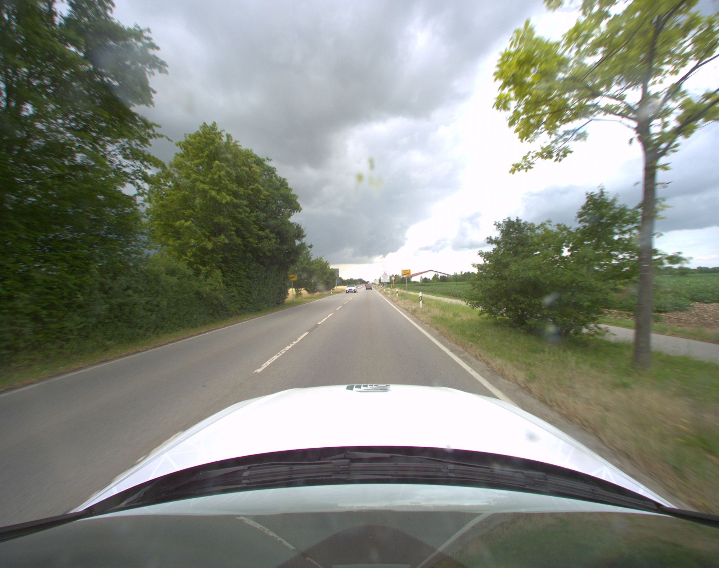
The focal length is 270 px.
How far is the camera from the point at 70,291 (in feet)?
22.2

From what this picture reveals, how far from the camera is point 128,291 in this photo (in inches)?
321

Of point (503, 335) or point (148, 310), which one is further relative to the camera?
point (148, 310)

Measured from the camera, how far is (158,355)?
654 centimetres

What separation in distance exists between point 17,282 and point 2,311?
68 centimetres

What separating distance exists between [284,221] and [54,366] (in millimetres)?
12176

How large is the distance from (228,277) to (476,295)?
12078 mm

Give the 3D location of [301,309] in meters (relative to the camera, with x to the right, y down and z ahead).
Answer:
(-4.37, 1.87, 18.63)

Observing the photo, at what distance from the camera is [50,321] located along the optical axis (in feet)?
21.7

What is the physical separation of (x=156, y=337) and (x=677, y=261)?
13.2 meters

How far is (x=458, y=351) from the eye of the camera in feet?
19.7

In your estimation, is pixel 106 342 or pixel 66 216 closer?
pixel 66 216

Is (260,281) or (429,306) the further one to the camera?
(260,281)

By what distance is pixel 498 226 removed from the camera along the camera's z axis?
639 cm

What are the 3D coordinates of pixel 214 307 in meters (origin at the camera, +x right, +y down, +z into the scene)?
(-7.34, 1.23, 13.20)

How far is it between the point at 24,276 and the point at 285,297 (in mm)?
19299

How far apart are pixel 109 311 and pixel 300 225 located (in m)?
13.3

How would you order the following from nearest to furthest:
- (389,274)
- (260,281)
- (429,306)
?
(429,306) → (260,281) → (389,274)

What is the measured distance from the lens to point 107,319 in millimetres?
7821

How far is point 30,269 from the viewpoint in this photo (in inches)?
256

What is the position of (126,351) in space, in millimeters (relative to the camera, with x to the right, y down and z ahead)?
(-6347, 1811, 7173)

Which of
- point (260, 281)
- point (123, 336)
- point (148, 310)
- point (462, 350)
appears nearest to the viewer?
point (462, 350)

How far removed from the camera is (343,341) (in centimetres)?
733
